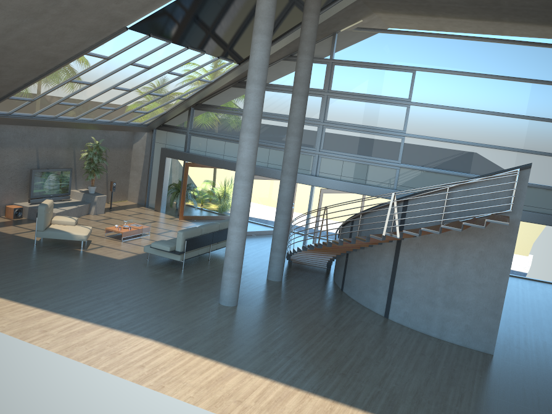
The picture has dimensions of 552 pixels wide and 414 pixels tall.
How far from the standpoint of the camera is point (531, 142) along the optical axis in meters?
14.7

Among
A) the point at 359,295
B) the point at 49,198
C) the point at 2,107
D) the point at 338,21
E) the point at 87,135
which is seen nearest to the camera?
the point at 359,295

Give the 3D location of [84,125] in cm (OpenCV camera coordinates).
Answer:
(-580, -246, 1659)

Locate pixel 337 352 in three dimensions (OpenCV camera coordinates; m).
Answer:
(1.05, 2.50, 9.45)

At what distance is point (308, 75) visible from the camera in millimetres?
12350

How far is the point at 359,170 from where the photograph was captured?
16106mm

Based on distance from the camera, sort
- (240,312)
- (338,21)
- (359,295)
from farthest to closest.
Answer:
(338,21), (359,295), (240,312)

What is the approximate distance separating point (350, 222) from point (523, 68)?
656 cm

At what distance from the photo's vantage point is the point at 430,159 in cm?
1541

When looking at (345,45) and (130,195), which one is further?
(130,195)

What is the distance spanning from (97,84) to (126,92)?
50.6 inches

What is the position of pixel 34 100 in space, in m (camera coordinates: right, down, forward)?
(-5.96, -2.62, 13.47)

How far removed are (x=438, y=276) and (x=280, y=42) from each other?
7861mm

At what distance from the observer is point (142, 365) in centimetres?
805

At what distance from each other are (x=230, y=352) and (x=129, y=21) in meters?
6.91

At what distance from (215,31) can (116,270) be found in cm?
601

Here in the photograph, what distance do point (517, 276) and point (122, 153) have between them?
46.1 feet

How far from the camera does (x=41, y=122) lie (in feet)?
49.3

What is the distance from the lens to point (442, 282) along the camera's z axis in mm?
10618

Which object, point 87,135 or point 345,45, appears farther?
point 87,135

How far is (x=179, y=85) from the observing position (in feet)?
52.5

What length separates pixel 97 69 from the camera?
42.4ft

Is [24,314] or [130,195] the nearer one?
[24,314]
